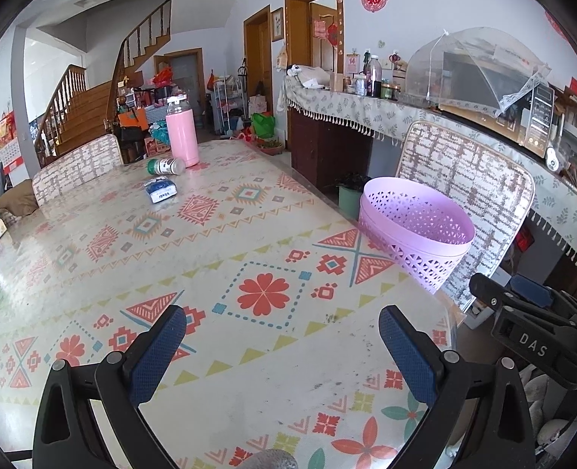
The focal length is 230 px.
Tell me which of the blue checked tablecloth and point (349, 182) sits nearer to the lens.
not in the image
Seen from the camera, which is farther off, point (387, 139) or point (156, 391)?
point (387, 139)
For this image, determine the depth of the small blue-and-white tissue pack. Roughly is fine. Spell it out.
three hundred eighty-four millimetres
